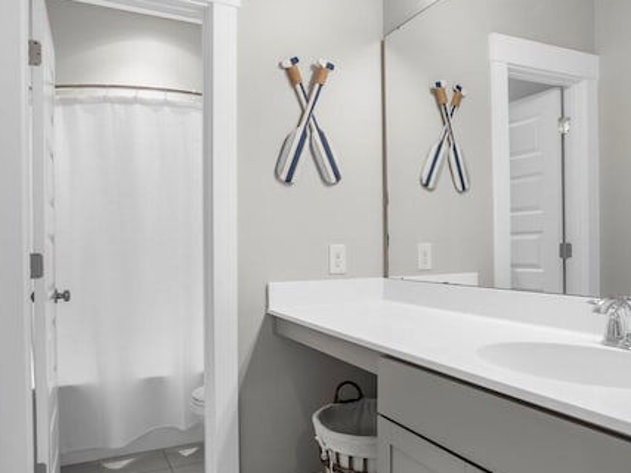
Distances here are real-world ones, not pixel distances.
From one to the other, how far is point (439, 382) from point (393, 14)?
1.64m

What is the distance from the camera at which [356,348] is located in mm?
1451

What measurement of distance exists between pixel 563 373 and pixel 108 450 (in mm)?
2261

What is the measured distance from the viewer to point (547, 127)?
1.57 m

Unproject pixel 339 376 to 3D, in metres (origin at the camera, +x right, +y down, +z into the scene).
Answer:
(0.10, 0.57, 2.12)

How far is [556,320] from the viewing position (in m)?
1.50

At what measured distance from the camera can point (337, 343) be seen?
1555 mm

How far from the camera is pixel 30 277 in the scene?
1716 mm

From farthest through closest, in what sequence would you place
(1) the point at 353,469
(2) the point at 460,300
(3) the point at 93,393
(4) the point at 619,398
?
(3) the point at 93,393
(2) the point at 460,300
(1) the point at 353,469
(4) the point at 619,398

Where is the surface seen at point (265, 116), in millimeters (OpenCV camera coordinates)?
(-189, -452, 1988)

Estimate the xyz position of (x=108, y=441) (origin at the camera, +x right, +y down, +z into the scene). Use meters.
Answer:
(-1.02, 1.01, 2.57)

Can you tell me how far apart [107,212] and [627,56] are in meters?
2.30

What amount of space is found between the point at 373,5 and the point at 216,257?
1.26 meters

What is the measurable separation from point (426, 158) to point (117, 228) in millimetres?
1591

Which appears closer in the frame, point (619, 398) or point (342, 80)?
point (619, 398)

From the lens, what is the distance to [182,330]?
2.78 metres

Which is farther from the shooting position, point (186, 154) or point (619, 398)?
point (186, 154)

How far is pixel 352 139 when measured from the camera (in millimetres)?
2161

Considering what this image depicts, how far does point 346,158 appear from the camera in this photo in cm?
214

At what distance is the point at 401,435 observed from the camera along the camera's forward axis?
1.24 metres

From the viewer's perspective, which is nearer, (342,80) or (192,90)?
(342,80)

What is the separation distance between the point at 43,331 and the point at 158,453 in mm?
1214

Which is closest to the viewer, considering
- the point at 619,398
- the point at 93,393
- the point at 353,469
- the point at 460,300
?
the point at 619,398
